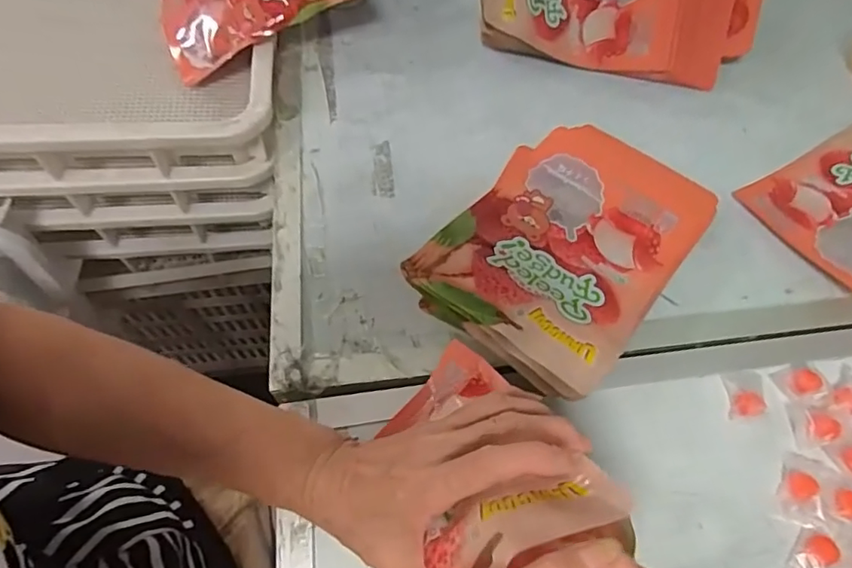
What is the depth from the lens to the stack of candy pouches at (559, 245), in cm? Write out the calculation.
Edges: (629, 145), (485, 353)
Actual size across the view ≈ 22.0 cm
Size in the image = √((629 − 485)² + (353 − 145)²) = 253 px
Focal length ≈ 550 px
Depth = focal length × actual size ÷ size in the image = 550 × 22.0 ÷ 253 = 47.8 cm
